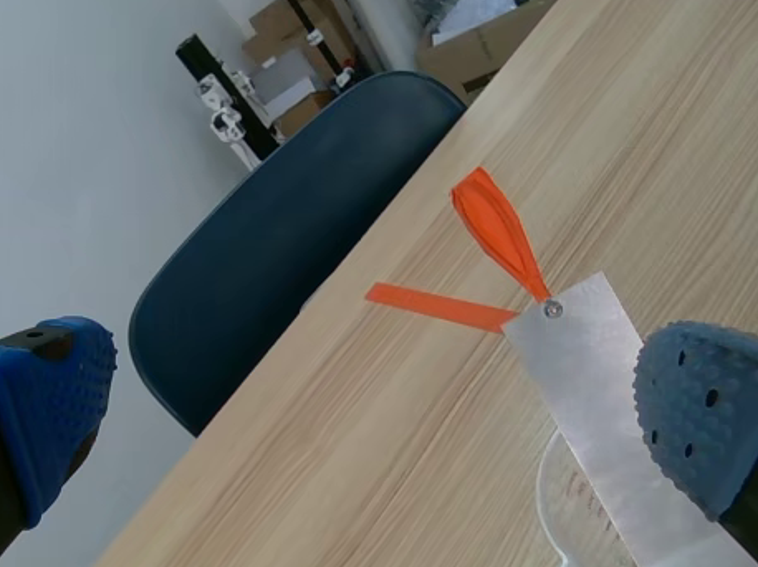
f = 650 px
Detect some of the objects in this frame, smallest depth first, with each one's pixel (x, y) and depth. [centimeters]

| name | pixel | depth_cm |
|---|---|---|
| orange ribbon | [480, 204] | 25.5 |
| orange ribbon | [467, 313] | 47.4 |
| dark blue chair | [224, 298] | 66.3 |
| cardboard box | [310, 106] | 234.9 |
| cardboard box | [259, 48] | 250.9 |

